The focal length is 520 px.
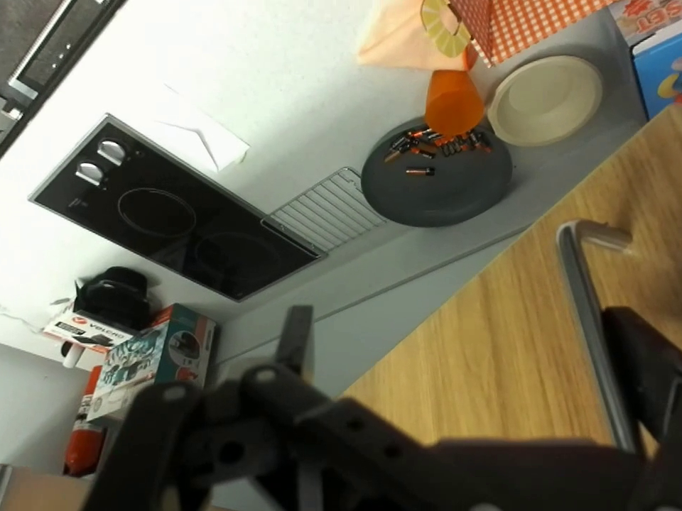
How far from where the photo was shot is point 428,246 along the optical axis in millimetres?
1017

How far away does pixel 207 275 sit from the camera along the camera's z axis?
1201 millimetres

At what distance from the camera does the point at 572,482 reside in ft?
0.28

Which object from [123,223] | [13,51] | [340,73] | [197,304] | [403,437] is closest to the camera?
[403,437]

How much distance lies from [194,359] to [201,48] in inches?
31.31

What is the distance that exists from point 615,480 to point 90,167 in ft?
3.22

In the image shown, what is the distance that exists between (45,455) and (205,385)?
60.4cm

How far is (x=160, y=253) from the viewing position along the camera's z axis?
1.13 meters

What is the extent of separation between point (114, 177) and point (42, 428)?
1.00 m

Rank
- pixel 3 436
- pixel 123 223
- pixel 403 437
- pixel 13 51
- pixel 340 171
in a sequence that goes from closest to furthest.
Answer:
pixel 403 437
pixel 340 171
pixel 123 223
pixel 3 436
pixel 13 51

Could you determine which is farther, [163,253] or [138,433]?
[163,253]

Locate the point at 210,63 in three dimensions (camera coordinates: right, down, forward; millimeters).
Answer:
(-187, -276, 751)

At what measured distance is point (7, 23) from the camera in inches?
68.06

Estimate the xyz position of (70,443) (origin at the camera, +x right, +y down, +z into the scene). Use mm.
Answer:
(-778, 542, 1516)

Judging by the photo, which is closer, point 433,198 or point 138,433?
point 138,433

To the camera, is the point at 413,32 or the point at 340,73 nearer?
the point at 413,32

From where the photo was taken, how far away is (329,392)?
1046 mm

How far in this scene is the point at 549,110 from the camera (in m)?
0.79

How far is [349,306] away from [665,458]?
1027 millimetres

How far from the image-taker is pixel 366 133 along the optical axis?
0.85 metres

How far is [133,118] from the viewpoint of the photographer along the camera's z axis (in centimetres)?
83.7

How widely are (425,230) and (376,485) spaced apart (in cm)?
97.8

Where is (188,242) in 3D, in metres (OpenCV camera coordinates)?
(-0.318, -0.027, 1.095)
